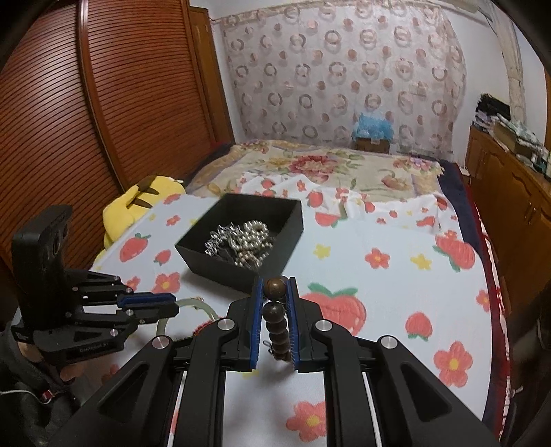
In this image, the depth of pixel (253, 104) is roughly 194.9 centimetres.
Pixel (237, 404) and pixel (162, 89) differ in depth, and the closer of them is pixel (237, 404).
Seen from the camera, of pixel (395, 147) and pixel (342, 198) the further one is pixel (395, 147).
